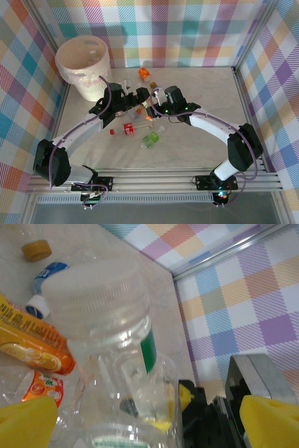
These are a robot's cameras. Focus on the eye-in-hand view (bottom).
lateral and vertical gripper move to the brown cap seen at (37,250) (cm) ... left 16.9 / up 7.0
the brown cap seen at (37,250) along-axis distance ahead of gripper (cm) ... 24.2
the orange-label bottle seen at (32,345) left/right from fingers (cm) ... left 13.9
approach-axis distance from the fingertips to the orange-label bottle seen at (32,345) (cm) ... 12.6
